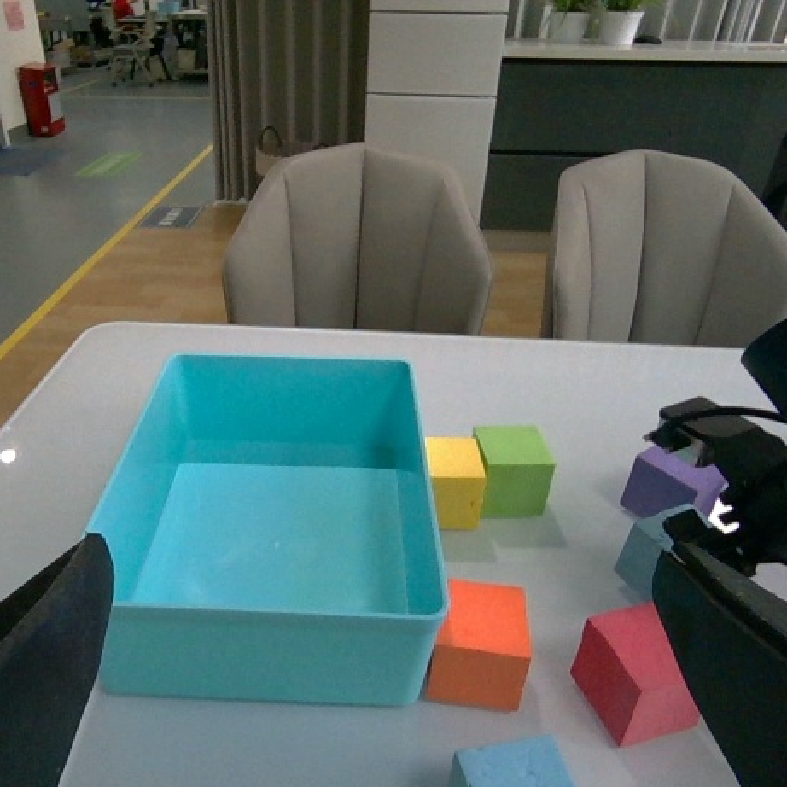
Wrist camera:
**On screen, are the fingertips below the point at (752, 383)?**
yes

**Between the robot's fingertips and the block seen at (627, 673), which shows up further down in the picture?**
the block seen at (627, 673)

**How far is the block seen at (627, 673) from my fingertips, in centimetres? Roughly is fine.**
38

